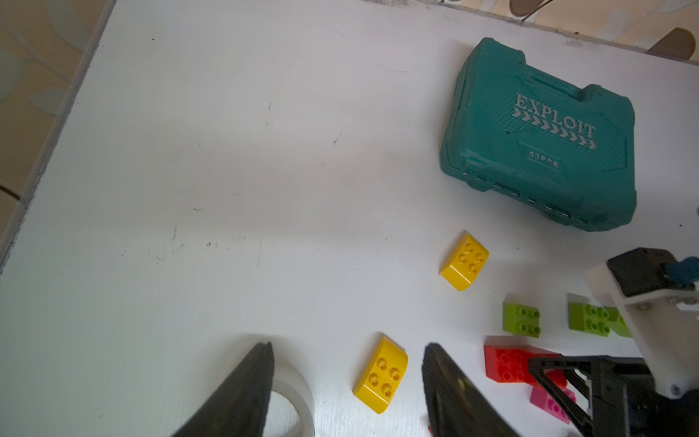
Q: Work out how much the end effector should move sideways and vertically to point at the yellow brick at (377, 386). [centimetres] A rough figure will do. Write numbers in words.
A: right three centimetres / down sixteen centimetres
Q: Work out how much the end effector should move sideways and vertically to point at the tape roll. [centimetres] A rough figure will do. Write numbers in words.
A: left five centimetres / down thirteen centimetres
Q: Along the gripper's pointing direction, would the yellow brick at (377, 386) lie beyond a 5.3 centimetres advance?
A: yep
